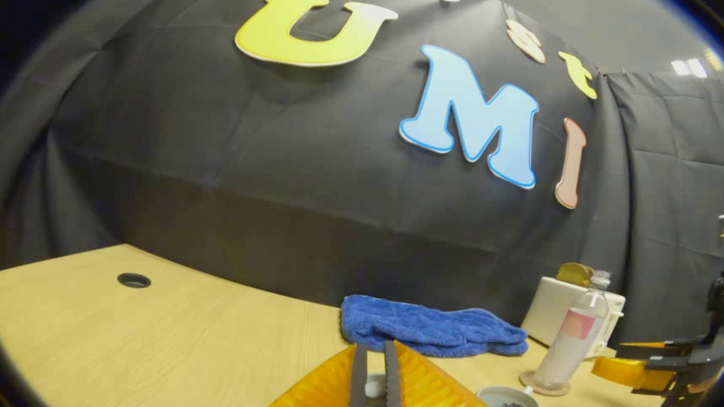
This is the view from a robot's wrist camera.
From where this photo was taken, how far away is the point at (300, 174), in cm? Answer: Estimated at 49.2cm.
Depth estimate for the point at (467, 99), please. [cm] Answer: Somewhere near 57.4cm.
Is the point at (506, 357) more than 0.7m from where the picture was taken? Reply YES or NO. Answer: NO
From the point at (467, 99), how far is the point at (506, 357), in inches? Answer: Somewhere around 25.2in.
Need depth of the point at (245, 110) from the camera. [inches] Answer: 18.5in.
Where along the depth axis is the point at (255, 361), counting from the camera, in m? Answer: 0.229m.
